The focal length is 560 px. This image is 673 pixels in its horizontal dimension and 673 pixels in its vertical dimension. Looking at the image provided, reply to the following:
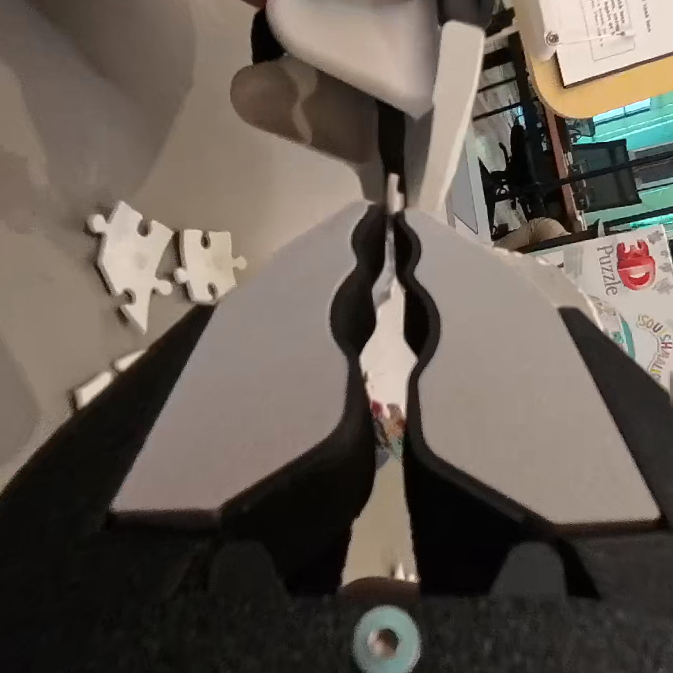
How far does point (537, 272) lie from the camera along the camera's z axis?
0.270m

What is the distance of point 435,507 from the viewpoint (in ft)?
0.247

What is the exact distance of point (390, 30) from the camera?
0.140 metres

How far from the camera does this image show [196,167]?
225 millimetres

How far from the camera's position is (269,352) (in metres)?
0.087

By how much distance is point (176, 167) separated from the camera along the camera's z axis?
21.4 cm

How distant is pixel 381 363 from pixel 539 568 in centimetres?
28.7

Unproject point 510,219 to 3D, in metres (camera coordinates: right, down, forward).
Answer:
(1.126, -0.771, 3.398)

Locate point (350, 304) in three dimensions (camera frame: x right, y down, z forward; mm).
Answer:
(3, -7, 98)

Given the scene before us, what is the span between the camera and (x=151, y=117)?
20.7cm

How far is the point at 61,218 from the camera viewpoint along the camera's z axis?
6.74 inches

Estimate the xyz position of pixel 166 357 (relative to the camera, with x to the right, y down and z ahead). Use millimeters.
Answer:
(-25, 2, 87)

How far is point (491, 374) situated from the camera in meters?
0.081
